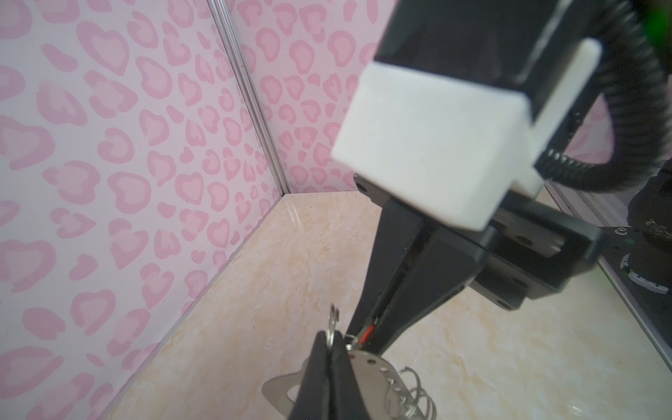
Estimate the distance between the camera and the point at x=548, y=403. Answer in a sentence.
In camera coordinates, the point at x=548, y=403 has a depth of 25.7 centimetres.
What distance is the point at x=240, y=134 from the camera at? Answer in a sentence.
In camera coordinates, the point at x=240, y=134 has a depth of 68.5 centimetres.
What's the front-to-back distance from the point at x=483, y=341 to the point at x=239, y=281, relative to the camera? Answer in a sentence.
The depth gap between the point at x=483, y=341 and the farther point at x=239, y=281 is 21.4 centimetres.
